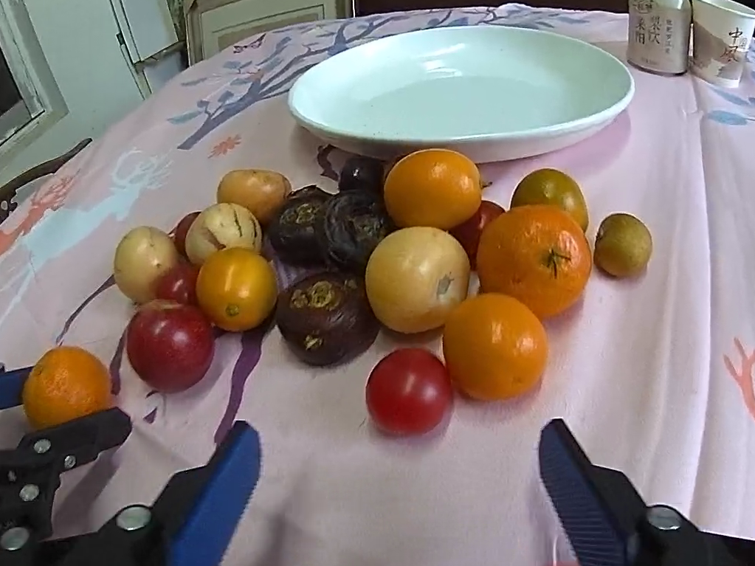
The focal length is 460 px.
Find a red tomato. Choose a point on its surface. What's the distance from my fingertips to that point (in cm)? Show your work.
Where the fingertips would meet: at (405, 433), depth ≈ 12.9 cm
Red tomato: at (408, 390), depth ≈ 14.4 cm
Forward = object depth - fingertip depth = 14.4 - 12.9 = 1.5 cm
Right of the fingertips ≈ 0.1 cm
Down from the fingertips ≈ -1.0 cm
Straight-line distance = √(forward² + right² + down²) = √(1.5² + 0.1² + (-1.0)²) = 1.8 cm
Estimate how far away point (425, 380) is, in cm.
14.5
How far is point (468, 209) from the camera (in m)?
0.182
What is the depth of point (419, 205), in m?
0.180
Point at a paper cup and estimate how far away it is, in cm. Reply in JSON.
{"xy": [724, 38], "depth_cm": 28.1}
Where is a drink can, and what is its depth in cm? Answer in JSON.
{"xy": [659, 25], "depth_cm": 31.2}
